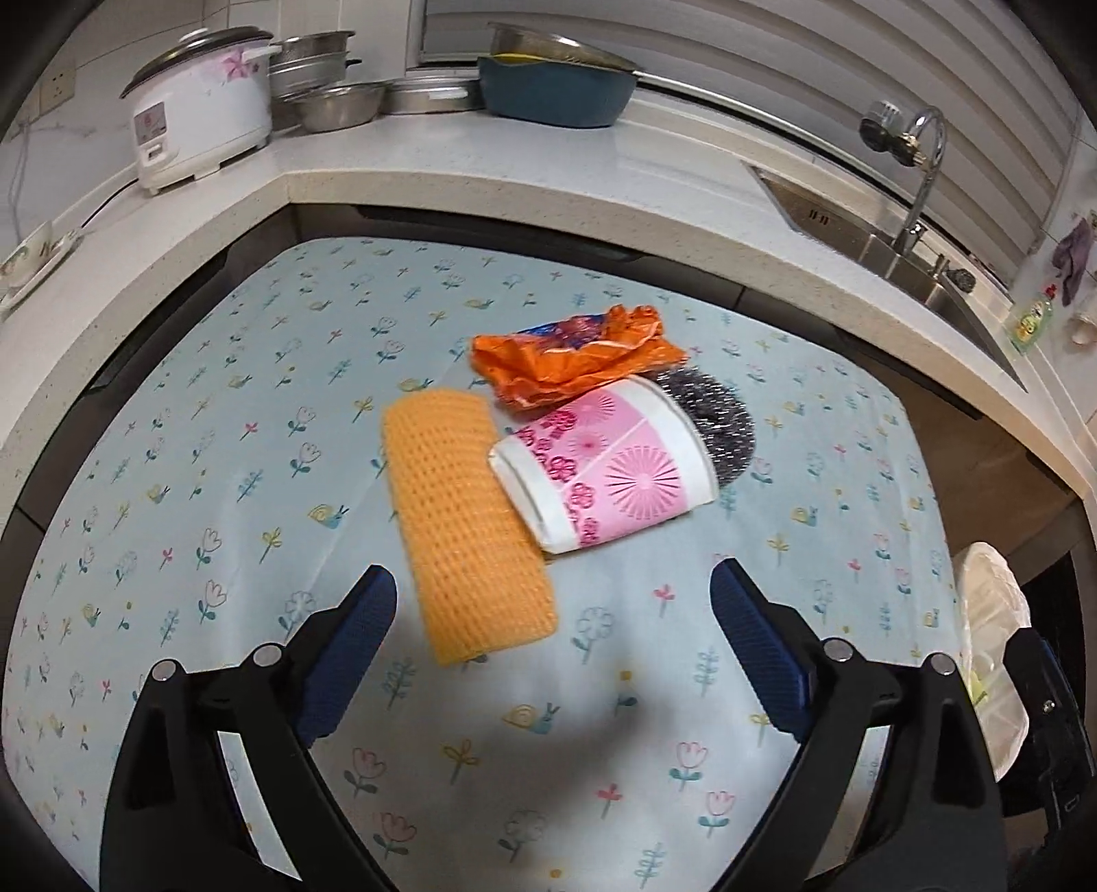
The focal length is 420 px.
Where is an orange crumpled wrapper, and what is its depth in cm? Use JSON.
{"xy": [570, 357], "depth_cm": 21.3}
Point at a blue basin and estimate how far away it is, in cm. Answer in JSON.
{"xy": [556, 83], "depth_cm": 44.4}
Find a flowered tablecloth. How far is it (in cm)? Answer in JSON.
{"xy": [206, 440], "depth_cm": 20.5}
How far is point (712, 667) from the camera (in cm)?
16.5
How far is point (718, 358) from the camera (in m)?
0.303
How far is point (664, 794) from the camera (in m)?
0.128
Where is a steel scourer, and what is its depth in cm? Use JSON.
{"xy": [720, 412], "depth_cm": 20.9}
